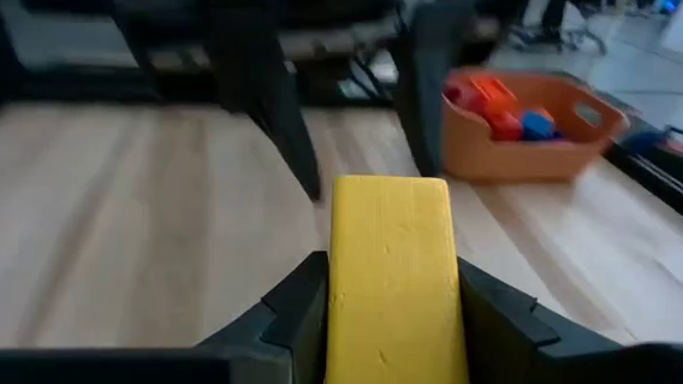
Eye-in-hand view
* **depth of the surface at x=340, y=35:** 18.7 cm
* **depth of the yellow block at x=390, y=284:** 8.6 cm
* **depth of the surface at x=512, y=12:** 19.8 cm
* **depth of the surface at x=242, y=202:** 35.7 cm
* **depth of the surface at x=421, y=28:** 17.1 cm
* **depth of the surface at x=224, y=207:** 34.8 cm
